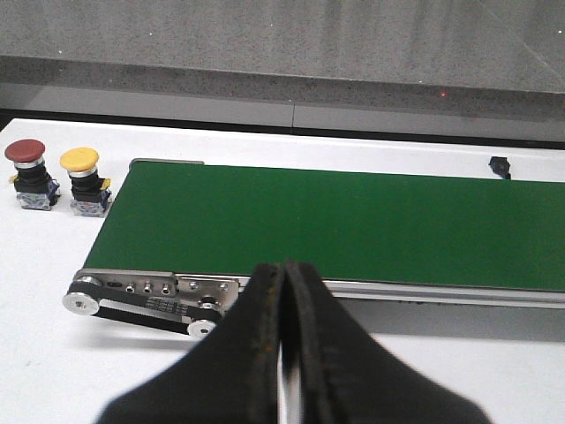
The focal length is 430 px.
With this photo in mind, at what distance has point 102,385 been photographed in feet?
1.158

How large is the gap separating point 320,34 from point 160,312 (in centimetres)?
53.7

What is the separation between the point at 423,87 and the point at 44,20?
23.63 inches

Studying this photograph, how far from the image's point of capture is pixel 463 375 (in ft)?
1.234

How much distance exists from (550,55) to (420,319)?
0.519 meters

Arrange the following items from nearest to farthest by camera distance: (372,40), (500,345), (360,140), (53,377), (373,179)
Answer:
(53,377) < (500,345) < (373,179) < (360,140) < (372,40)

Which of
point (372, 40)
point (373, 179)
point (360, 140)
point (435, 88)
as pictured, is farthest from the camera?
point (372, 40)

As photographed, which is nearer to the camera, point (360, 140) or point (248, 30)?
point (360, 140)

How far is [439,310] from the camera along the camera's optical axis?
1.400 ft

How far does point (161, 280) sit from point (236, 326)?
290 millimetres

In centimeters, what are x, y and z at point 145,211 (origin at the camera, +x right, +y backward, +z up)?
(-13.1, -41.3, -1.8)

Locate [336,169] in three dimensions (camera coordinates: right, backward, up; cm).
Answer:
(7.4, -59.6, 3.2)

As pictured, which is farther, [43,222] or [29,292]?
[43,222]

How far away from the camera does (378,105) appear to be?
62.0 cm

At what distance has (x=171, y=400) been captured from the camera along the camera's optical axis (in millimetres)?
60

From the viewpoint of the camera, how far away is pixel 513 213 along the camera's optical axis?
1.427ft

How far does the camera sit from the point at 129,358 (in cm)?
37.2

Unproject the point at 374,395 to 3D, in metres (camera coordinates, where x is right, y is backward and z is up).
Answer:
(0.013, -0.063, -0.029)

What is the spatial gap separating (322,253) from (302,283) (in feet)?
0.925

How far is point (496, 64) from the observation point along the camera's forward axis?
64.9 cm

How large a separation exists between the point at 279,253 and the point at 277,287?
0.280 meters

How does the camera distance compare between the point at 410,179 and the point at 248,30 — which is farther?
the point at 248,30

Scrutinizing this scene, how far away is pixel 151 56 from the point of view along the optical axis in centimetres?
62.1
